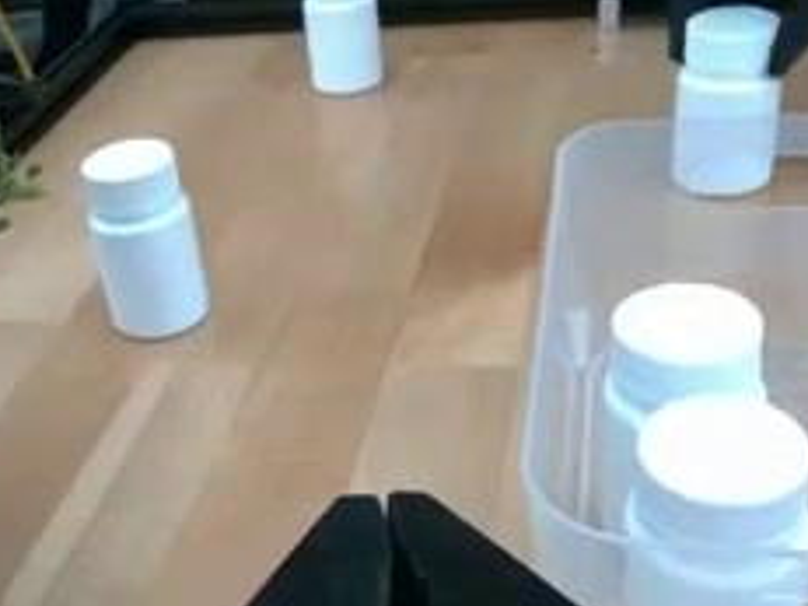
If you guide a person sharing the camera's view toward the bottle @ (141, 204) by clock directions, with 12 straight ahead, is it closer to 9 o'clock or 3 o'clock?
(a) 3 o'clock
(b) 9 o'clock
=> (b) 9 o'clock
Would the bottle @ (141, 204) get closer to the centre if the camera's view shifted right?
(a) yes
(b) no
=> (b) no
